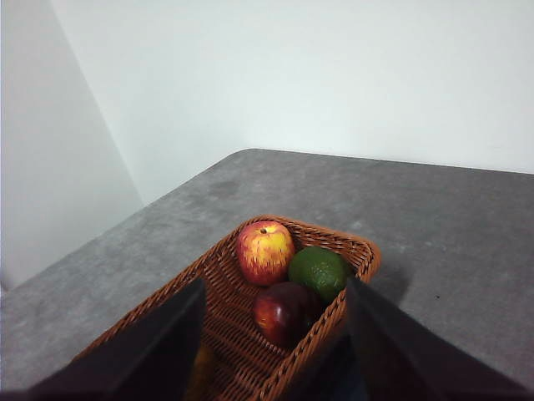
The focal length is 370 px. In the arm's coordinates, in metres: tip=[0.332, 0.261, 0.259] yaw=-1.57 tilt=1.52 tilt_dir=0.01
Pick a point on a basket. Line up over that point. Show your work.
Basket: at (350, 251)
Where the gripper would land: below the picture
Offset right in the picture: about 0.043 m
Offset up in the picture: about 0.248 m
Picture right, in the arm's axes = (cos(yaw), sin(yaw)) = (cos(-1.57), sin(-1.57)) = (0.001, -1.000)
Picture up, in the arm's axes = (-sin(yaw), cos(yaw)) = (1.000, 0.001)
Move = offset right * picture right + offset up * picture up = 0.043 * (0.001, -1.000) + 0.248 * (1.000, 0.001) = (0.248, -0.043) m
Goal = tip + move = (0.332, 0.261) + (0.248, -0.043) = (0.580, 0.218) m
Distance to move = sqrt(0.248^2 + (-0.043)^2) = 0.252 m
Lined up before the move (within 0.02 m)? 0.252 >= 0.02, so no
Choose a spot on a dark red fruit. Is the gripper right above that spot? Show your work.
Dark red fruit: at (284, 312)
Where the gripper would land: below the picture
Offset right in the picture: about -0.032 m
Offset up in the picture: about 0.169 m
Picture right, in the arm's axes = (cos(yaw), sin(yaw)) = (cos(-1.57), sin(-1.57)) = (0.001, -1.000)
Picture up, in the arm's axes = (-sin(yaw), cos(yaw)) = (1.000, 0.001)
Move = offset right * picture right + offset up * picture up = -0.032 * (0.001, -1.000) + 0.169 * (1.000, 0.001) = (0.169, 0.032) m
Goal = tip + move = (0.332, 0.261) + (0.169, 0.032) = (0.501, 0.293) m
Distance to move = sqrt(0.169^2 + 0.032^2) = 0.172 m
Lined up (within 0.02 m)? 0.172 >= 0.02, so no
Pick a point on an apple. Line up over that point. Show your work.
Apple: at (265, 251)
Where the gripper would land: below the picture
Offset right in the picture: about -0.048 m
Offset up in the picture: about 0.259 m
Picture right, in the arm's axes = (cos(yaw), sin(yaw)) = (cos(-1.57), sin(-1.57)) = (0.001, -1.000)
Picture up, in the arm's axes = (-sin(yaw), cos(yaw)) = (1.000, 0.001)
Move = offset right * picture right + offset up * picture up = -0.048 * (0.001, -1.000) + 0.259 * (1.000, 0.001) = (0.259, 0.048) m
Goal = tip + move = (0.332, 0.261) + (0.259, 0.048) = (0.591, 0.309) m
Distance to move = sqrt(0.259^2 + 0.048^2) = 0.263 m
Lined up before the move (within 0.02 m)? 0.263 >= 0.02, so no
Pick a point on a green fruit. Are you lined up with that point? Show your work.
Green fruit: at (319, 271)
Where the gripper would land: below the picture
Offset right in the picture: about 0.006 m
Offset up in the picture: about 0.217 m
Picture right, in the arm's axes = (cos(yaw), sin(yaw)) = (cos(-1.57), sin(-1.57)) = (0.001, -1.000)
Picture up, in the arm's axes = (-sin(yaw), cos(yaw)) = (1.000, 0.001)
Move = offset right * picture right + offset up * picture up = 0.006 * (0.001, -1.000) + 0.217 * (1.000, 0.001) = (0.217, -0.006) m
Goal = tip + move = (0.332, 0.261) + (0.217, -0.006) = (0.549, 0.255) m
Distance to move = sqrt(0.217^2 + (-0.006)^2) = 0.217 m
Lined up (within 0.02 m)? 0.217 >= 0.02, so no
